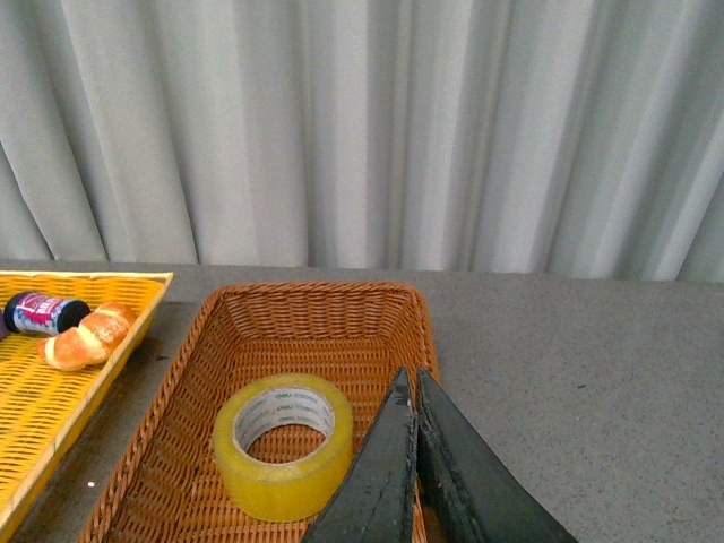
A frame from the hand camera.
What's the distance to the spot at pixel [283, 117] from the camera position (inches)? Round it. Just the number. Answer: 23
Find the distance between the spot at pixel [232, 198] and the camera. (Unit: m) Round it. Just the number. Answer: 0.64
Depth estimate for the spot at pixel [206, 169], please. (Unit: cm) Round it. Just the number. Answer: 63
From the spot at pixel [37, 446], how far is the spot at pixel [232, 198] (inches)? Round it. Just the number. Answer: 15
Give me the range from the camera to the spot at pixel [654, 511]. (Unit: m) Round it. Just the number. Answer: 0.36
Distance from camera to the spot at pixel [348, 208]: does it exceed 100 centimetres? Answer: nope
